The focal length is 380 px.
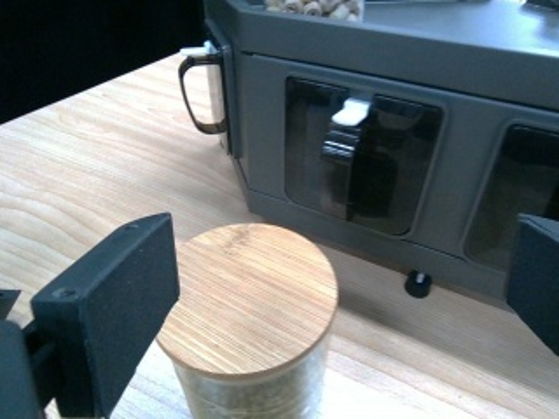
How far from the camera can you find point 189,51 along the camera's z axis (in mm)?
263

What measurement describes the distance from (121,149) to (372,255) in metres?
0.262

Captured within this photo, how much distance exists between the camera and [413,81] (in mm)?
169

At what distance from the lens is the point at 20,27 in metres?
0.981

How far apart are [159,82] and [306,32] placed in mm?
371

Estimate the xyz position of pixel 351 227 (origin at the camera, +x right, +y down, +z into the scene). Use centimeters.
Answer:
(4.5, 1.1, 23.2)

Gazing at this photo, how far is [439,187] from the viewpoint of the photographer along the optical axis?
189mm

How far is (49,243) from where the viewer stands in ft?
0.915

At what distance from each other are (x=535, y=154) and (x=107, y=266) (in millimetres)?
167

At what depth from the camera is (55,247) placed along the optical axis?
277 millimetres

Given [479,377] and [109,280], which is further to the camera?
[479,377]

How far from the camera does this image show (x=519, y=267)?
8.9cm

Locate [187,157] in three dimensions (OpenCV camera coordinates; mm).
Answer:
(-85, -48, 363)

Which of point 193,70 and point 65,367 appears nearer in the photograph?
point 65,367

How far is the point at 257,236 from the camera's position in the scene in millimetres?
158

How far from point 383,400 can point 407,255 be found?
82 mm

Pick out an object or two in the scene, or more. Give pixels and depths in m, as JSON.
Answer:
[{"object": "round bamboo lid", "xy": [248, 283], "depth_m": 0.139}, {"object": "dark drawer cabinet", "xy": [462, 53], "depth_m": 0.153}]

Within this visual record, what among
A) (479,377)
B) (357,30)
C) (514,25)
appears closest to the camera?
(357,30)
